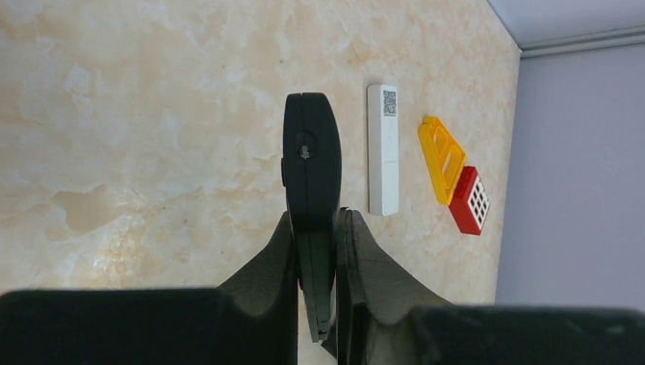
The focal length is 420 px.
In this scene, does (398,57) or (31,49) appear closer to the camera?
(31,49)

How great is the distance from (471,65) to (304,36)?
0.402 meters

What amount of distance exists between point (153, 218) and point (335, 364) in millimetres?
272

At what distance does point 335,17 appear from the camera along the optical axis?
0.425 m

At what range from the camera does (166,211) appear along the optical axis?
301 millimetres

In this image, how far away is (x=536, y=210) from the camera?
2.827 ft

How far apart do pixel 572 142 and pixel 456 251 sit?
38.8 cm

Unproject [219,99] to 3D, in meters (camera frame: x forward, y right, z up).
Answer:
(0.327, -0.082, 0.066)

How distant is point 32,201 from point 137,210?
62mm

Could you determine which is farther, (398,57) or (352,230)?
(398,57)

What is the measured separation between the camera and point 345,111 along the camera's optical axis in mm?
446

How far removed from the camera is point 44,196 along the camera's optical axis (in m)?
0.243

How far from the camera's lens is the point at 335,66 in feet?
1.409

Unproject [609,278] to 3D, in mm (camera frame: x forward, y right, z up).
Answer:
(759, 527, -176)

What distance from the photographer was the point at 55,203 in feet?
0.811

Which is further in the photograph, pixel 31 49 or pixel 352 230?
pixel 31 49

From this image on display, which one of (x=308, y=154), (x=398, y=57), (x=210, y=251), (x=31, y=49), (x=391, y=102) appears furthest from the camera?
(x=398, y=57)

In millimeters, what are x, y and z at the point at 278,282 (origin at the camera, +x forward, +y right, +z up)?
(88, -9, -21)

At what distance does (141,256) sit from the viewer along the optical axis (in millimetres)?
289

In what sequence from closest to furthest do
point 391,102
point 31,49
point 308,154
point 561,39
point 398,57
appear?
point 308,154 < point 31,49 < point 391,102 < point 398,57 < point 561,39

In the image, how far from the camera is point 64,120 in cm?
24.8

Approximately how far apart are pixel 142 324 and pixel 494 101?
32.92 inches

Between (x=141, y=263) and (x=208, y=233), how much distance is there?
55mm
